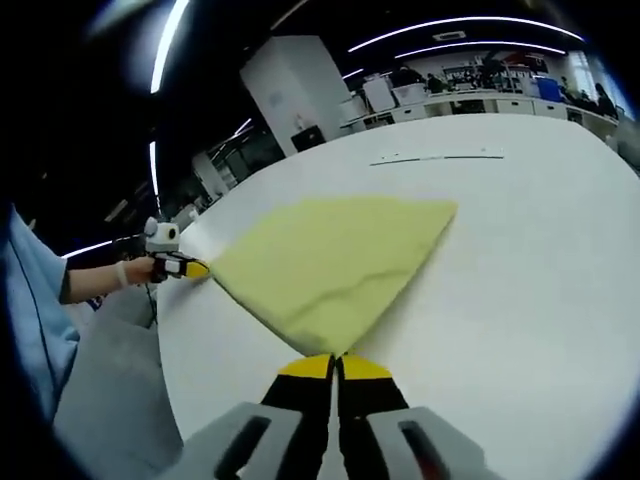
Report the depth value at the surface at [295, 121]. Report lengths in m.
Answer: Roughly 2.539 meters.
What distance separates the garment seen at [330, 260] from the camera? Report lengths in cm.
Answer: Somewhere near 20.4 centimeters.
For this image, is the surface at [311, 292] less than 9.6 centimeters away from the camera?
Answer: no
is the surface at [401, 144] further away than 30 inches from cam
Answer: no
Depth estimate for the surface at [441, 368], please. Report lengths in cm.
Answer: It's about 9.6 centimeters away.
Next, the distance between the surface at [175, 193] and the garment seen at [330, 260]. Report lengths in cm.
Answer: 610.3 centimeters or so.
